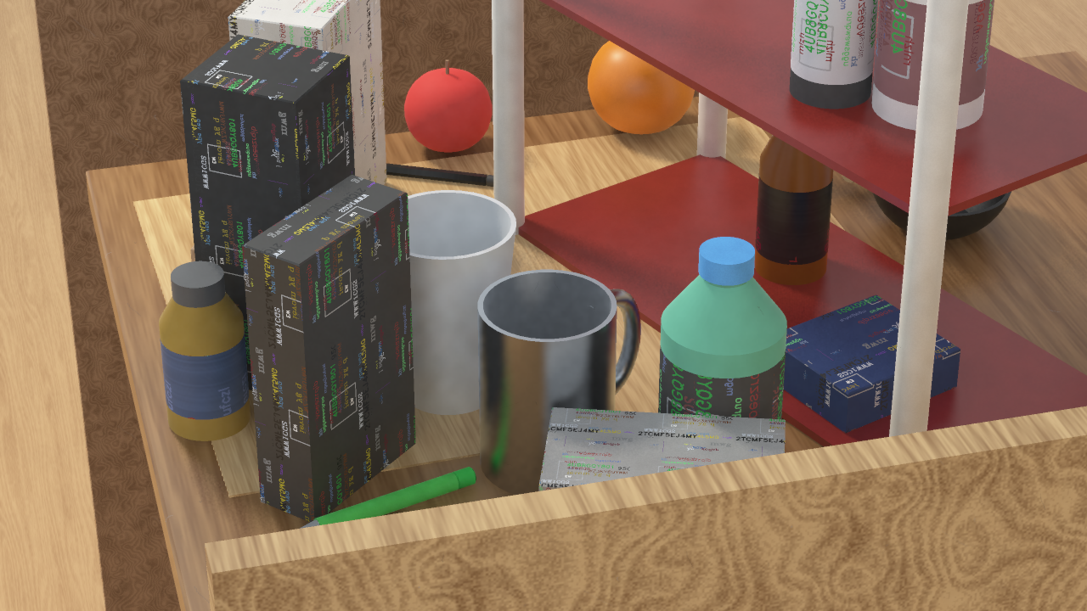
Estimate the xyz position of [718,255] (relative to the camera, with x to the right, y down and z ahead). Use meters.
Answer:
(0.093, -0.027, 1.322)

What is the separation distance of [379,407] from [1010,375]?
1.261 ft

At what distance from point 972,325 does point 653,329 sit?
19.7 cm

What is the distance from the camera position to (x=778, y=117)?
1.380 metres

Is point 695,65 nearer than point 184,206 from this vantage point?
Yes

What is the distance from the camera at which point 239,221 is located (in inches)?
55.67

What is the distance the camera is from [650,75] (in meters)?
1.713

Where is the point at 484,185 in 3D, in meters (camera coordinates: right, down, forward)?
(-0.040, -0.082, 1.691)

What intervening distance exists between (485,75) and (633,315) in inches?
26.99

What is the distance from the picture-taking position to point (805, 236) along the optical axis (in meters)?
1.551

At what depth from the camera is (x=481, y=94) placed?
5.617ft

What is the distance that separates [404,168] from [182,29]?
35.6 centimetres

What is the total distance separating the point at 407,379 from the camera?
1397 mm

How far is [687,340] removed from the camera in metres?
1.327

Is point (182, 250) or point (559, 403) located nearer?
point (559, 403)

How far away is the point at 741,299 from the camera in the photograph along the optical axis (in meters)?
1.324
